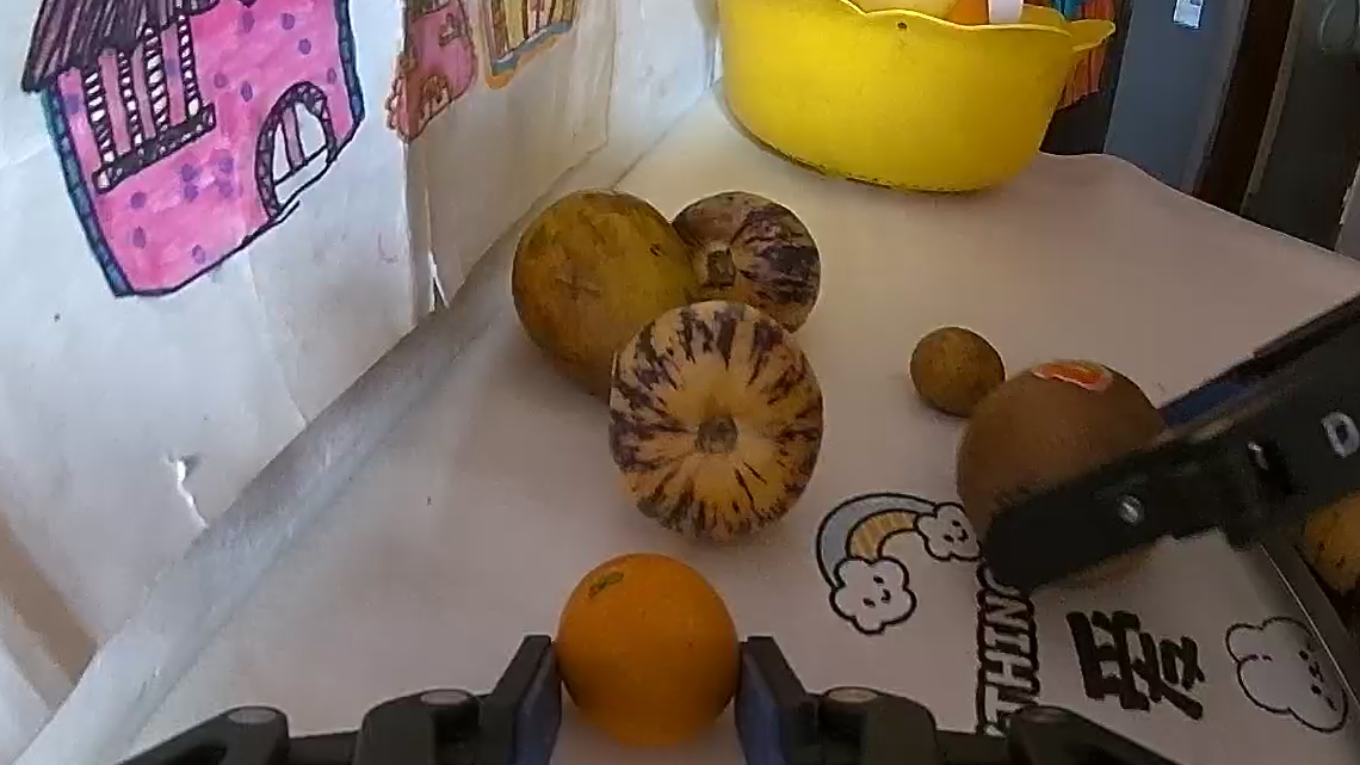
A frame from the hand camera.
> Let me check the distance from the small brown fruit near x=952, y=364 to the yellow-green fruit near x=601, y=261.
10.7 cm
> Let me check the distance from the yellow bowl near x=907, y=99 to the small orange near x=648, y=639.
30.0 cm
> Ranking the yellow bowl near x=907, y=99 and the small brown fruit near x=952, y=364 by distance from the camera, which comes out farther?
the yellow bowl
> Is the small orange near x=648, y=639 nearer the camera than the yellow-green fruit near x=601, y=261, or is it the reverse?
the small orange
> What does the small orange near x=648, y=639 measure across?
3.3 cm
